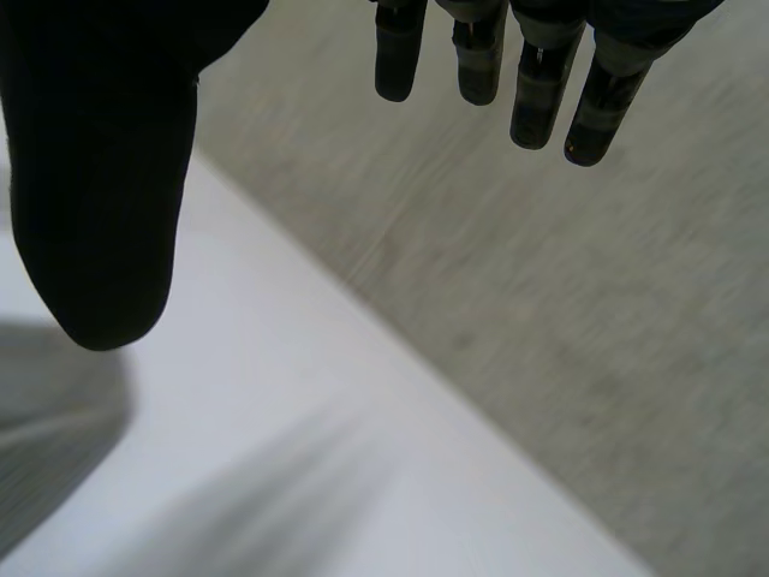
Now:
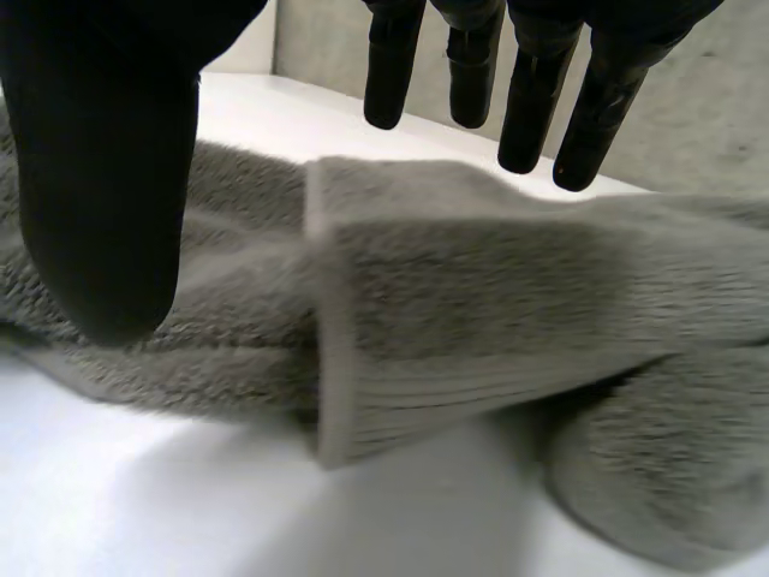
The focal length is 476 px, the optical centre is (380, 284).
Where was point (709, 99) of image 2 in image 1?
[458, 291]
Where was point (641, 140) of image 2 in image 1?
[408, 300]
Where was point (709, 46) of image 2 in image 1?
[467, 253]
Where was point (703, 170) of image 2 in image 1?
[442, 342]
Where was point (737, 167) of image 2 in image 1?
[462, 349]
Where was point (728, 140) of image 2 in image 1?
[462, 327]
